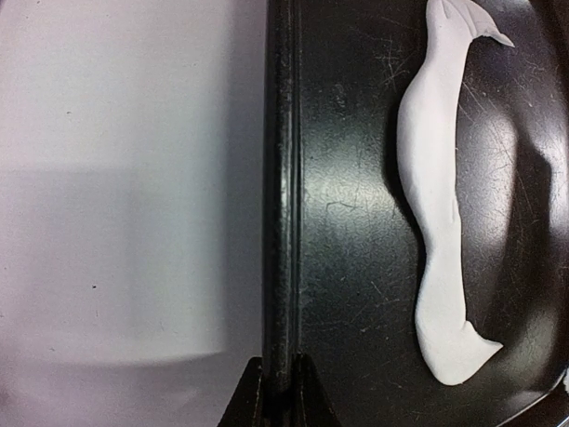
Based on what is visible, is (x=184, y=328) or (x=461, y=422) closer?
(x=184, y=328)

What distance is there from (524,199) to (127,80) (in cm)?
18.2

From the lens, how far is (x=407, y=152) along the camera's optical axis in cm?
10.4

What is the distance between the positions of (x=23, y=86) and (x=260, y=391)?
5.11 inches

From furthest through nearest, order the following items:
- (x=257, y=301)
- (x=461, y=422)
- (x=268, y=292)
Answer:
(x=461, y=422) > (x=257, y=301) > (x=268, y=292)

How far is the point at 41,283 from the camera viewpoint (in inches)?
3.38

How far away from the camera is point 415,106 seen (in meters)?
0.104

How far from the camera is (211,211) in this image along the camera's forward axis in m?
0.099

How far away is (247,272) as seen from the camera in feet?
0.334

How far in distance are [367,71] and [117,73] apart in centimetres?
8.9

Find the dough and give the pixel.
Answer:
(436, 221)

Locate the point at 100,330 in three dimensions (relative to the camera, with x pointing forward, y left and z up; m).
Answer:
(0.091, 0.063, -0.041)

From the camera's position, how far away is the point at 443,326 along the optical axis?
11.5cm

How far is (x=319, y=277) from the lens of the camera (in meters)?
0.103

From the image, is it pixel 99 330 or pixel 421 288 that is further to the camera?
pixel 421 288

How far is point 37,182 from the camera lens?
0.085 meters

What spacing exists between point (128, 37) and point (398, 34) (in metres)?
0.104

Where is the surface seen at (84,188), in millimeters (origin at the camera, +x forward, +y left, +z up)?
(89, 66, 8)
